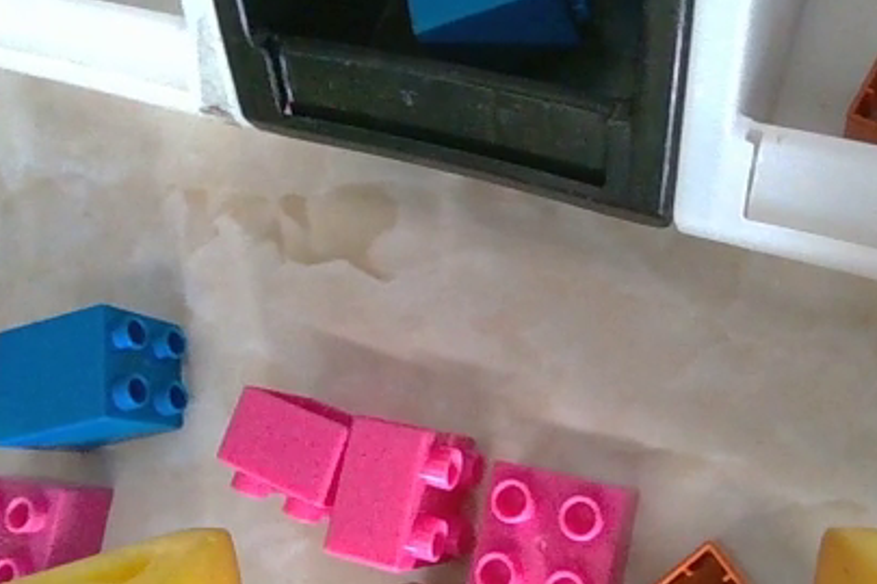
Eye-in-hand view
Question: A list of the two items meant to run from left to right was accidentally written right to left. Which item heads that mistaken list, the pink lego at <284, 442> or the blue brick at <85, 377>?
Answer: the pink lego

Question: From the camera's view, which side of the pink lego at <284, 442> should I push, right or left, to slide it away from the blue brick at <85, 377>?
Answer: left

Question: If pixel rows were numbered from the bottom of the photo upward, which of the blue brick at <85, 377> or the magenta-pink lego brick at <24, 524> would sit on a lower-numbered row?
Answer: the magenta-pink lego brick

